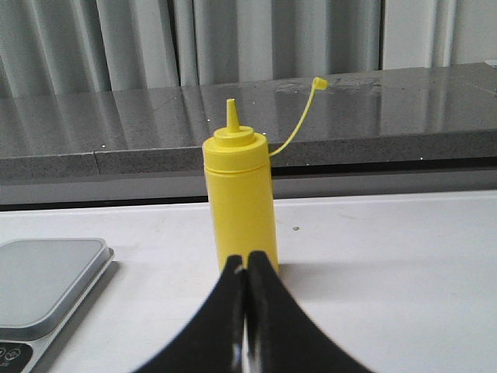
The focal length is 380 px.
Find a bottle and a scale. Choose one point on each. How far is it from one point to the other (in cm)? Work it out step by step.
Bottle: at (237, 165), depth: about 33.1 cm
Scale: at (47, 275), depth: about 41.0 cm
Difference across the image: about 23.3 cm
Depth difference = 41.0 - 33.1 = 7.9 cm
Total distance = sqrt(difference across the image^2 + depth difference^2) = sqrt(23.3^2 + 7.9^2) = 24.6 cm
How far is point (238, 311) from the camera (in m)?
0.082
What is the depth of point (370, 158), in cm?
55.4
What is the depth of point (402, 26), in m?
1.058
